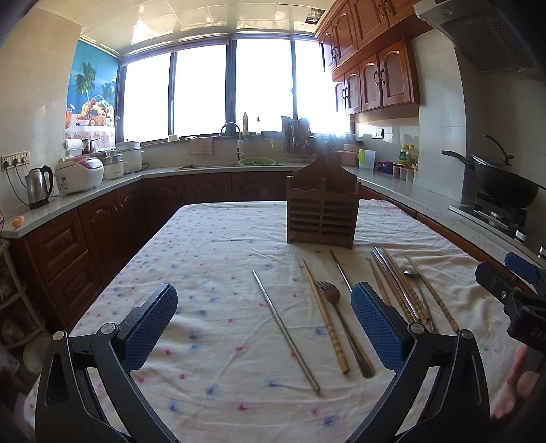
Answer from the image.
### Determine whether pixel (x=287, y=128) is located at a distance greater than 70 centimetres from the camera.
Yes.

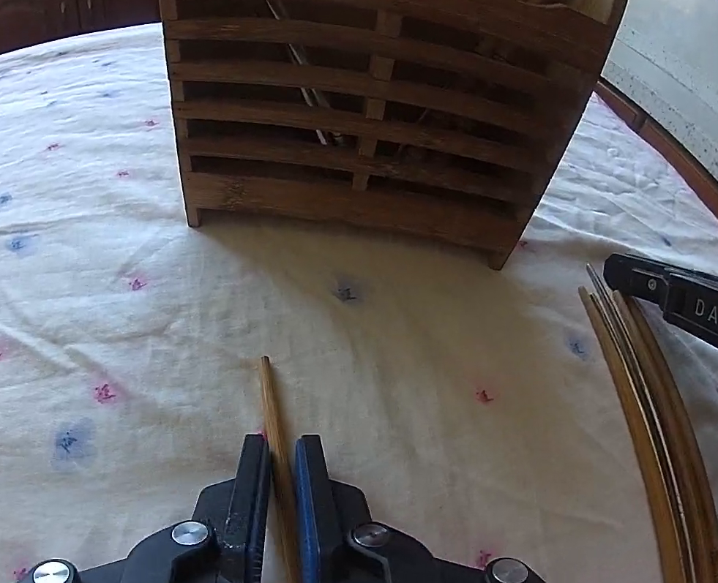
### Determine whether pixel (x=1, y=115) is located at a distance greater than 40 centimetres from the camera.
No.

